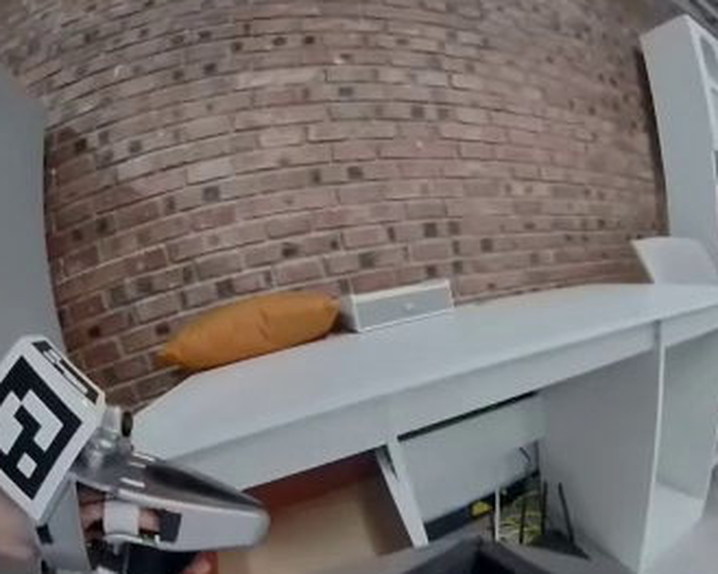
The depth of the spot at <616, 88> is 1.09 metres.
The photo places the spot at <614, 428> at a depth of 0.53 metres.
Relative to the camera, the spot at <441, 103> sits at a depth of 0.96 metres.
